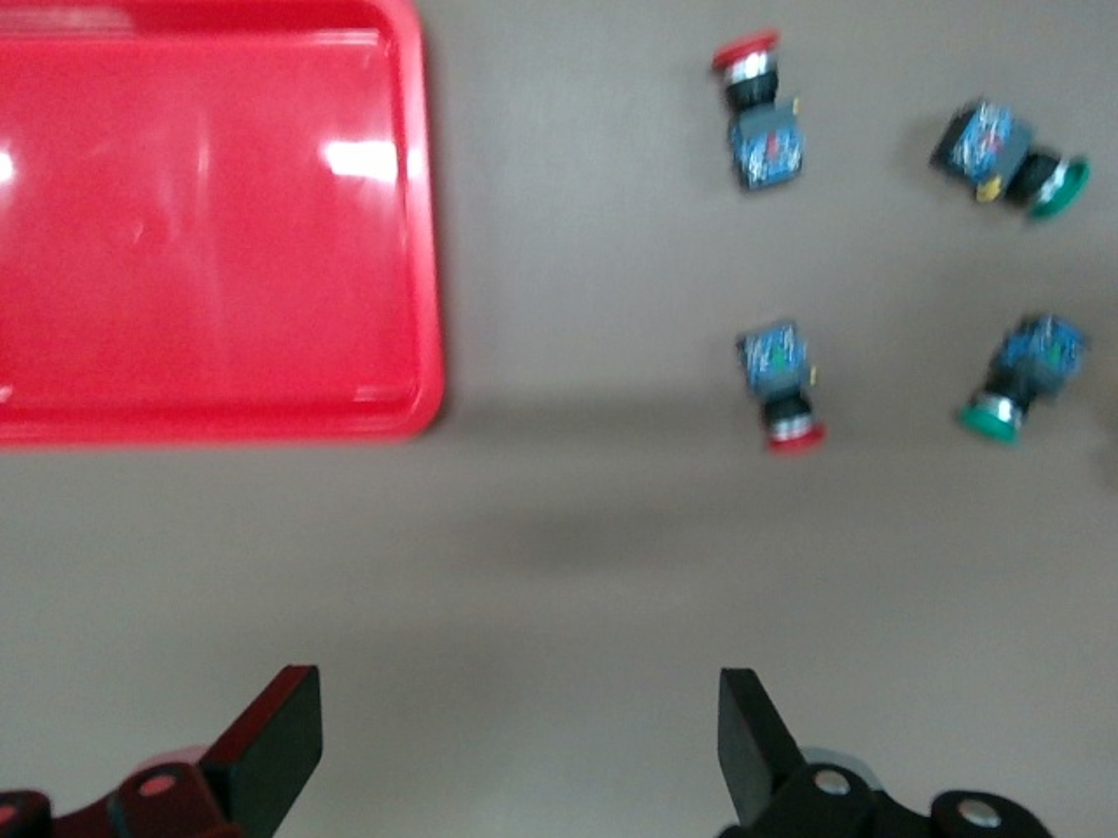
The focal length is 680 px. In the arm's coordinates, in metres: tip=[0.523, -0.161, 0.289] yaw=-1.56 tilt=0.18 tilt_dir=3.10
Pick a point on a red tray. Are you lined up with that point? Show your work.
Red tray: at (212, 210)
Where the gripper would land: (552, 404)
Gap right in the image ~ -0.206 m
Gap up in the image ~ 0.127 m
Image right, in the arm's axes = (cos(yaw), sin(yaw)) = (cos(-1.56), sin(-1.56)) = (0.011, -1.000)
Image up, in the arm's axes = (-sin(yaw), cos(yaw)) = (1.000, 0.011)
Move = gap right * image right + gap up * image up = -0.206 * (0.011, -1.000) + 0.127 * (1.000, 0.011) = (0.125, 0.207) m
New position = tip + move = (0.523, -0.161) + (0.125, 0.207) = (0.648, 0.046) m
Length of the move = sqrt(0.125**2 + 0.207**2) = 0.242 m
Lined up (within 0.02 m)? 0.242 >= 0.02, so no
